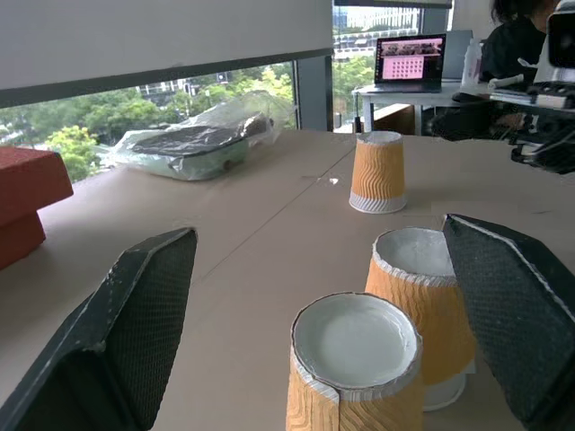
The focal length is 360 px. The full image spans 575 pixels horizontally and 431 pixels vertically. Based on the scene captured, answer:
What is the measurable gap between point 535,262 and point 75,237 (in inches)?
18.91

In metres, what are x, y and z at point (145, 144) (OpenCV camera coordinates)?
(-0.247, -0.127, 0.623)

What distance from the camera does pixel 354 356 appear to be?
0.14m

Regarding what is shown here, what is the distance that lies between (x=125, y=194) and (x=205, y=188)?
0.13 m

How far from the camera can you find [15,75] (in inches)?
23.69

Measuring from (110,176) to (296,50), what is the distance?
29.65 inches

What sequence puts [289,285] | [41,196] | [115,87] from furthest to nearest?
[115,87], [41,196], [289,285]

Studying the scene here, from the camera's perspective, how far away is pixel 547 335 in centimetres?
6.2

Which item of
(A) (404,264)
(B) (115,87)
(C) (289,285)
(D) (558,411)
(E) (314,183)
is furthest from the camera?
(B) (115,87)

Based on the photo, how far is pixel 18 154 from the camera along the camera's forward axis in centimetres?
40.1

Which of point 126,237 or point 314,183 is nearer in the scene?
point 126,237

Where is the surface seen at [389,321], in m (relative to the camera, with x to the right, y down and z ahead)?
(0.043, 0.044, 0.147)

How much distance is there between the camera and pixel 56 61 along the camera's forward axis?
641 millimetres

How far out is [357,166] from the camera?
0.42 meters

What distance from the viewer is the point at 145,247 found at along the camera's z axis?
3.07 inches

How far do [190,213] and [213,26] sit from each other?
627 mm

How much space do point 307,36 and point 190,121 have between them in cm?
62.0

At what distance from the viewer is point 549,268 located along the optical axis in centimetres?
6.7

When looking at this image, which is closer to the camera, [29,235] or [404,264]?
[404,264]

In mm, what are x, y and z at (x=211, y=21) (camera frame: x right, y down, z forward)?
(-186, -483, 871)

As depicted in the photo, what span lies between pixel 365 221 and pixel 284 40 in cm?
86.3

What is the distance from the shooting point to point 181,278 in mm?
89
